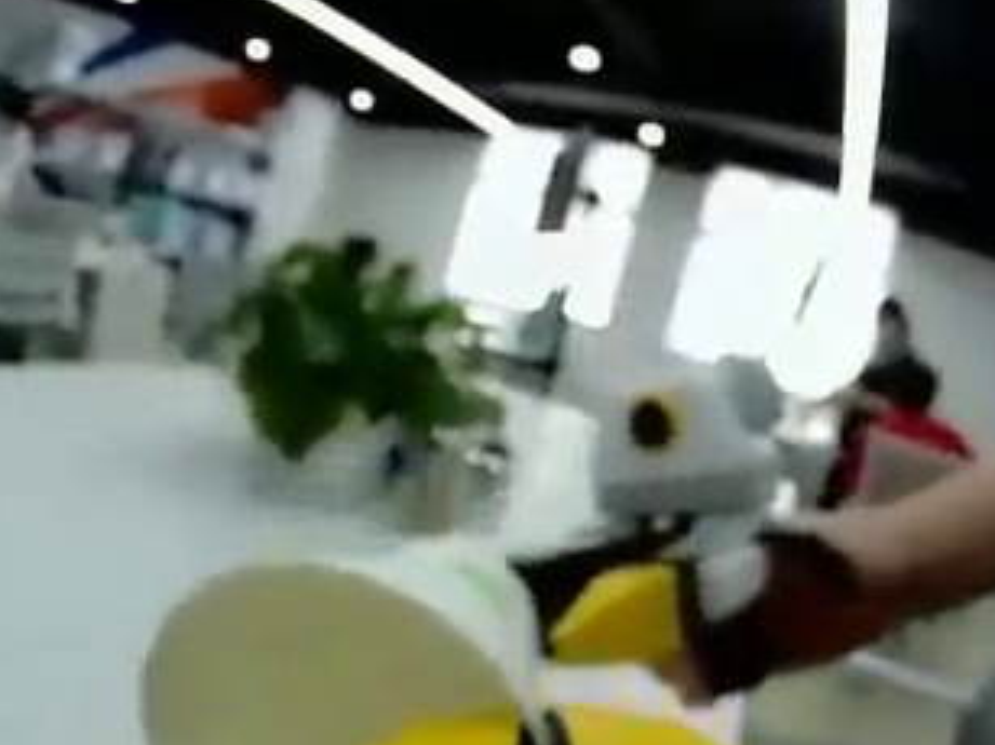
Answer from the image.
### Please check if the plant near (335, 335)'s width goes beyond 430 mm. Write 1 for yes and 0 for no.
0

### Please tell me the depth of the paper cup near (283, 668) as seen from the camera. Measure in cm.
10.1 cm.

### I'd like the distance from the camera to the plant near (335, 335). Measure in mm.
755 mm.

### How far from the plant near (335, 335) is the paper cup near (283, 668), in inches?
27.1 in.

